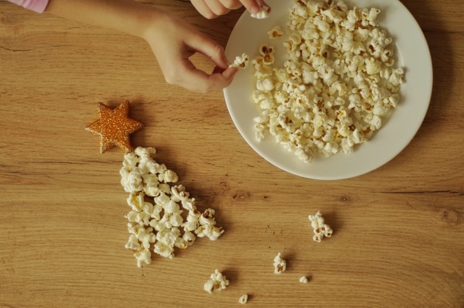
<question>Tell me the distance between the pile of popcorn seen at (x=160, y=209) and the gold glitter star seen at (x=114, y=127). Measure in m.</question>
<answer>0.109</answer>
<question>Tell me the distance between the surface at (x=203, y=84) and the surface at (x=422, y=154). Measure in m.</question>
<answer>0.274</answer>
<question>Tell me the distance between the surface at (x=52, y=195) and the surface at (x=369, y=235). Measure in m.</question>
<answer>0.375</answer>
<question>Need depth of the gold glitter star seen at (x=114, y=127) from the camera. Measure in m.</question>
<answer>0.758</answer>
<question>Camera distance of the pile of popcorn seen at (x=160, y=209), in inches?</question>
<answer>30.1</answer>
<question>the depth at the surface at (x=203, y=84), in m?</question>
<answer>0.702</answer>
